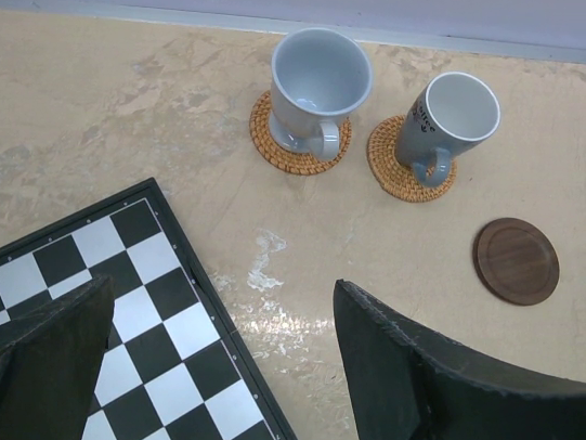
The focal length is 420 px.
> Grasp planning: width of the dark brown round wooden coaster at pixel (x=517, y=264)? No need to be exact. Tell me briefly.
Just about 4 inches.
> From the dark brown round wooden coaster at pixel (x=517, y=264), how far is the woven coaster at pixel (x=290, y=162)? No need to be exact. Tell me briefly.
Just about 10 inches.
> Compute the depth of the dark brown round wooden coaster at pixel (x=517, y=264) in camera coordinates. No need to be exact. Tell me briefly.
17 inches from the camera.
